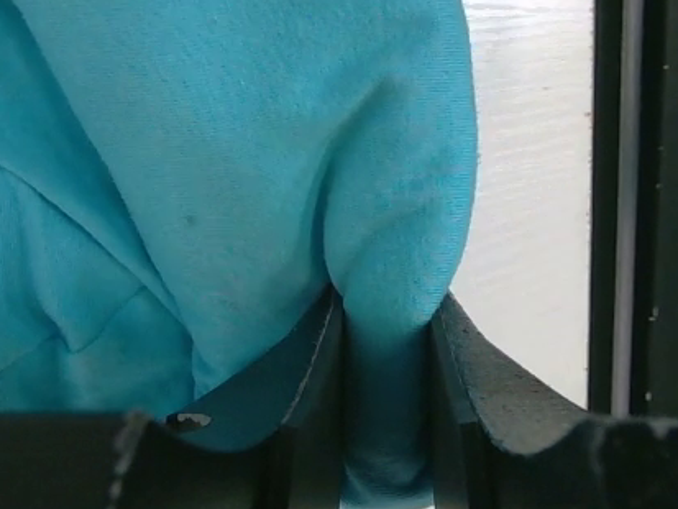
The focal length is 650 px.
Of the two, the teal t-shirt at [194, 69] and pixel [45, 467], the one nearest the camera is pixel [45, 467].
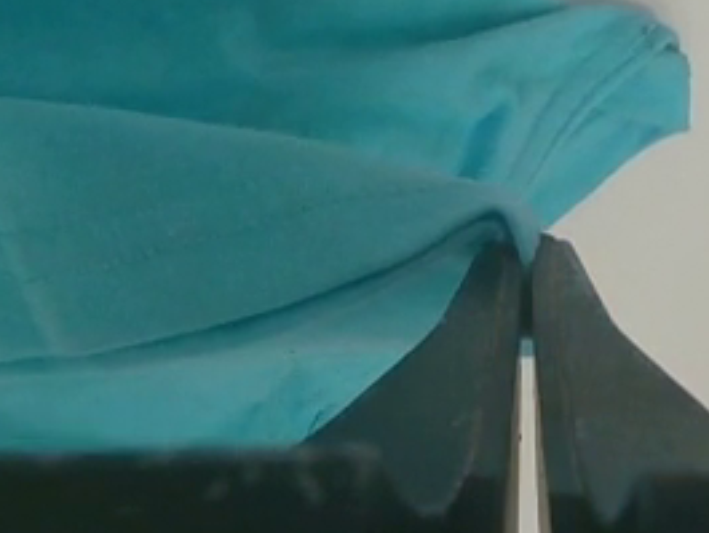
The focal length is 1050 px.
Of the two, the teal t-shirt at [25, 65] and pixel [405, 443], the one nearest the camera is pixel [405, 443].
